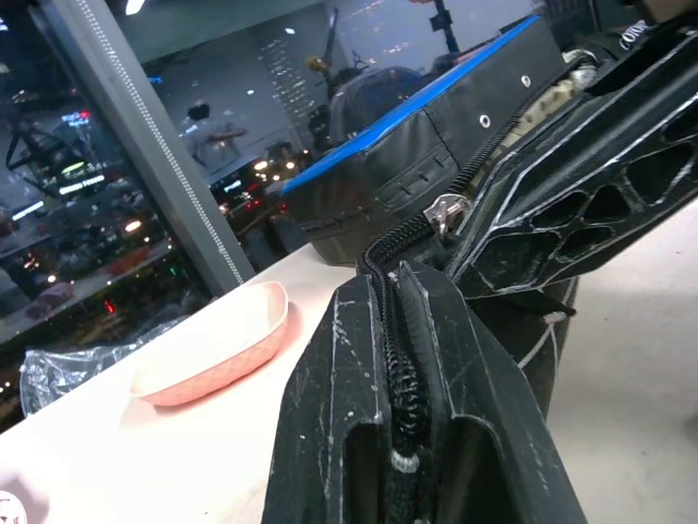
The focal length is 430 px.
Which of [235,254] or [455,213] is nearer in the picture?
[455,213]

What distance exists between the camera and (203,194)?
0.791 metres

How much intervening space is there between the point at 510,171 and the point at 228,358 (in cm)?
27.1

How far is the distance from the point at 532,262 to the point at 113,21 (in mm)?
865

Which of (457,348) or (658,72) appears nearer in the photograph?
(457,348)

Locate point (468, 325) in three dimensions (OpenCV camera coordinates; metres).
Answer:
(0.019, 0.010, 0.069)

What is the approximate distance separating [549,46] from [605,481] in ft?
1.652

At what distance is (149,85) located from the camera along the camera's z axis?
2.386ft

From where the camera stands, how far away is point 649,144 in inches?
3.06

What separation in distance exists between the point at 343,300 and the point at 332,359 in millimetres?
15

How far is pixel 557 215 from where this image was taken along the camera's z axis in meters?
0.083

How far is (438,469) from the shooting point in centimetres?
5.8

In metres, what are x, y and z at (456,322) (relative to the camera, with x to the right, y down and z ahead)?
(0.017, 0.009, 0.069)

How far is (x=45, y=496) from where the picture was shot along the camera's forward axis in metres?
0.296

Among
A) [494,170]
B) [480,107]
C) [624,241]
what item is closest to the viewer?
[624,241]

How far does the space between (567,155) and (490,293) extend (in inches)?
1.24

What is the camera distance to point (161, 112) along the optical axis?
2.455 feet

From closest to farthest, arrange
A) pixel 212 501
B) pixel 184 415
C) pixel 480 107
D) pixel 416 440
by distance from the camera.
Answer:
1. pixel 416 440
2. pixel 212 501
3. pixel 184 415
4. pixel 480 107

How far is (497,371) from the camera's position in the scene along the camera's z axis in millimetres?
62

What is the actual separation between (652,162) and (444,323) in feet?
0.166

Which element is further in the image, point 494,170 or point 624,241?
point 494,170

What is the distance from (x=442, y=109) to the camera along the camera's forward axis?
393 mm

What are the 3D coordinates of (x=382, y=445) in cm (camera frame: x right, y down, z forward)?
(0.4, 2.3, 5.5)
